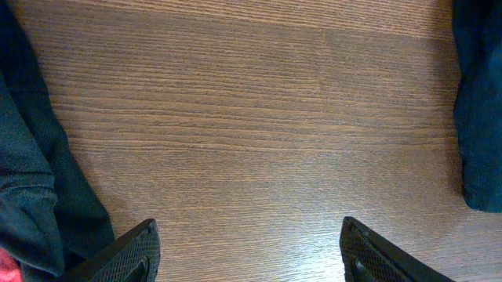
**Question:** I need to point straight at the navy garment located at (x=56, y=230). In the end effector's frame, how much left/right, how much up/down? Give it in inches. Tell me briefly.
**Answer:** Move the gripper 5.0in to the left and 2.1in down.

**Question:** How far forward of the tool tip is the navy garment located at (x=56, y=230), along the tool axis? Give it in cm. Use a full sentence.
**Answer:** The gripper's remaining advance to be level with the navy garment located at (x=56, y=230) is 5.2cm.

